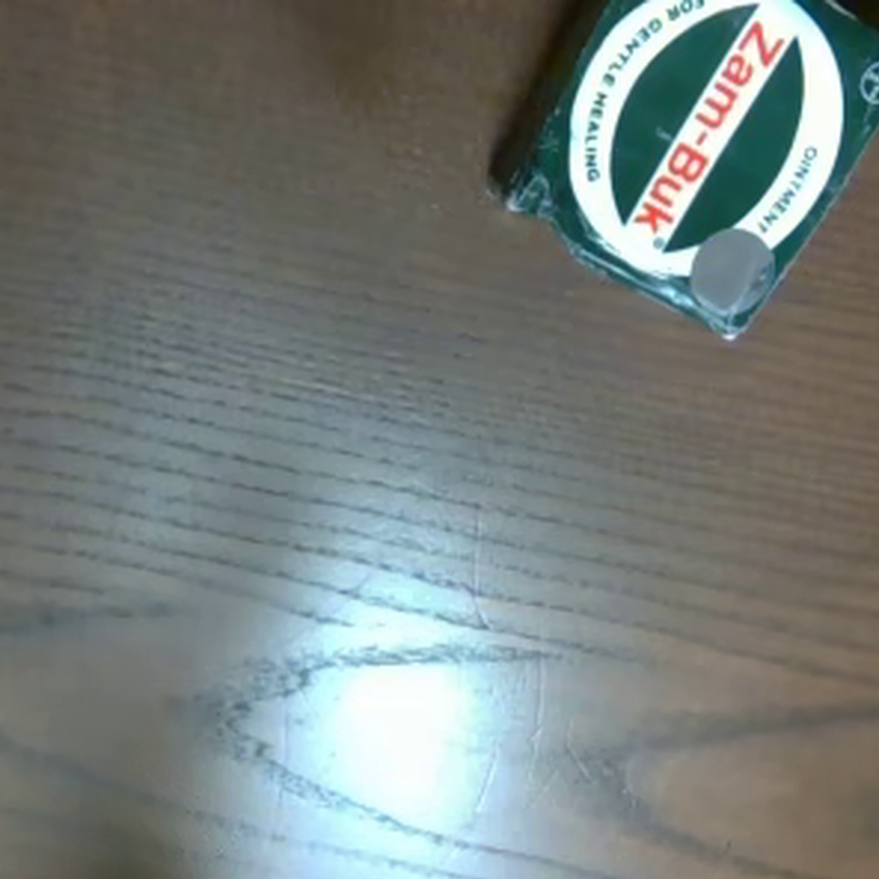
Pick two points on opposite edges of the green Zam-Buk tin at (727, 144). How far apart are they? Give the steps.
Physical size ~ 6.1 cm
Edge pixels: (574, 47), (828, 208)
Apparent size = sqrt((828 - 574)**2 + (208 - 47)**2) = 301 px
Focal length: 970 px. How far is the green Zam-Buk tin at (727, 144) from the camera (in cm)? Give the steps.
Depth = focal length * physical size / apparent size = 970 * 6.1 / 301 = 19.7 cm
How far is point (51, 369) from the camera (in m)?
0.233
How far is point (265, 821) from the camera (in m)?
0.295
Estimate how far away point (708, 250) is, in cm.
20.0
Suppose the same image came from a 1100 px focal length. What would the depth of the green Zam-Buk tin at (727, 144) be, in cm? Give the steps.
Depth = focal length * physical size / apparent size = 1100 * 6.1 / 301 = 22.3 cm
